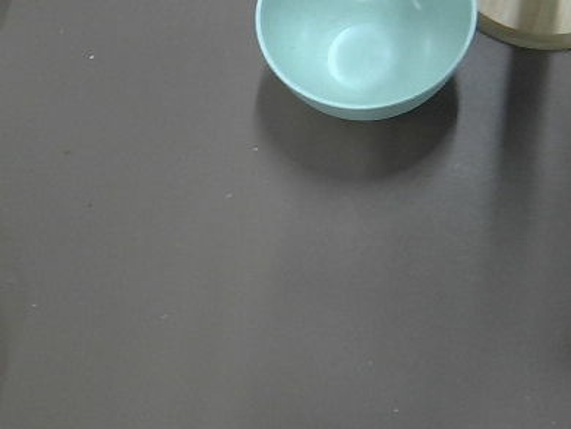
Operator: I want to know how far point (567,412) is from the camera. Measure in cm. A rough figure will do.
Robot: 37 centimeters
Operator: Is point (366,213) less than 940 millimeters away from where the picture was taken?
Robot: yes
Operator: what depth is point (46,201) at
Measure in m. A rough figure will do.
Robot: 0.47 meters
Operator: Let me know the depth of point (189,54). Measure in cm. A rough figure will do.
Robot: 48 centimeters
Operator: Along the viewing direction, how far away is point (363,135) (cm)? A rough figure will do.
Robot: 44 centimeters
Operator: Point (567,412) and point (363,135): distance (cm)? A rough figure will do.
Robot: 21 centimeters
